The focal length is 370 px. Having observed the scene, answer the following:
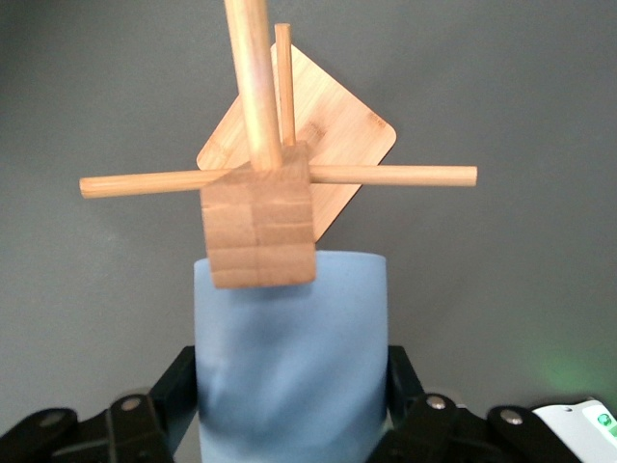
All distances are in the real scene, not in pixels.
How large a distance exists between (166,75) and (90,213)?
0.18 metres

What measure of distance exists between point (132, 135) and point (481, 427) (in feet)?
1.38

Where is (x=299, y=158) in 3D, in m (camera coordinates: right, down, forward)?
(-0.004, -0.025, 0.128)

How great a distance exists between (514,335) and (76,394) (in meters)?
0.58

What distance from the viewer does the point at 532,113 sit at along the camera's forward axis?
0.42 m

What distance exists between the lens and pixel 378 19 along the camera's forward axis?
1.265 feet

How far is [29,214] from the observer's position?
1.391 ft

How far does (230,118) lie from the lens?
0.40 metres

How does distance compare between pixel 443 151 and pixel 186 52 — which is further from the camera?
pixel 443 151

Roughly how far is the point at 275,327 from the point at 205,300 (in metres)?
0.03

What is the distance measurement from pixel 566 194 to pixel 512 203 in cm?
6.6

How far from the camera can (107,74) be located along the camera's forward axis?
38.9 centimetres

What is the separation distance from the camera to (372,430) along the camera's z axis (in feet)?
0.39

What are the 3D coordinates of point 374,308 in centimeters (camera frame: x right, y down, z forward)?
(2.0, 2.4, 11.9)

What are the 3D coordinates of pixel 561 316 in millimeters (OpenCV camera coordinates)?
(327, 110, 484)

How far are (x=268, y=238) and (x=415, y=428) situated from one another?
0.06 meters

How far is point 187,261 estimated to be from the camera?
445 mm

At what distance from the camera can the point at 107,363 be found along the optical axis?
477mm

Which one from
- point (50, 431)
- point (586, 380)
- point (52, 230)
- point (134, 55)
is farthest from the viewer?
point (586, 380)

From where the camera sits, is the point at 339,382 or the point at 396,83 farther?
the point at 396,83

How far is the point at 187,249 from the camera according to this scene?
0.44 metres

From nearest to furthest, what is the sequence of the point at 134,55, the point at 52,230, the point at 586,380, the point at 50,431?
1. the point at 50,431
2. the point at 134,55
3. the point at 52,230
4. the point at 586,380
